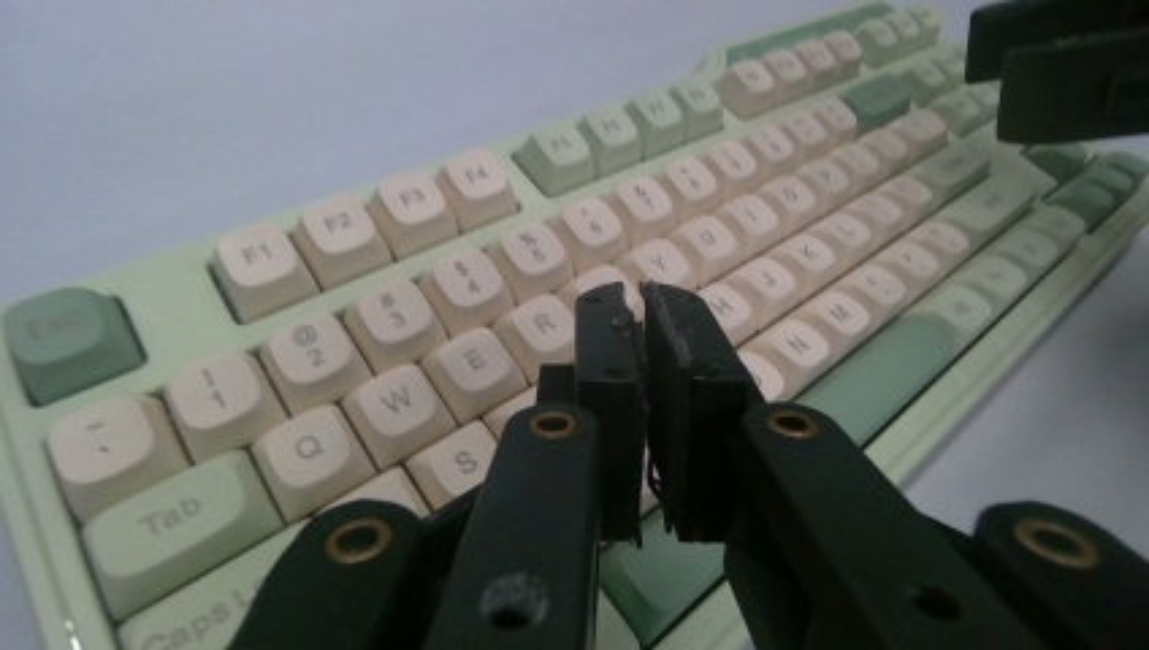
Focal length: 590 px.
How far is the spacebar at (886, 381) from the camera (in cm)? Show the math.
Actual span ≈ 1.8 cm
Opposite edges: (857, 351), (907, 404)
Span in pixels = √((907 − 857)² + (404 − 351)²) = 73 px
Depth = focal length × actual span ÷ span in pixels = 590 × 1.8 ÷ 73 = 14.5 cm
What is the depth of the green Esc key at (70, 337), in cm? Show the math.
Actual span ≈ 1.9 cm
Opposite edges: (52, 294), (91, 387)
Span in pixels = √((91 − 52)² + (387 − 294)²) = 101 px
Depth = focal length × actual span ÷ span in pixels = 590 × 1.9 ÷ 101 = 11.1 cm
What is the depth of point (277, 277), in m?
0.128
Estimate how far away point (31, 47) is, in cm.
21.6
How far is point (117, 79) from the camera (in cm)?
21.3
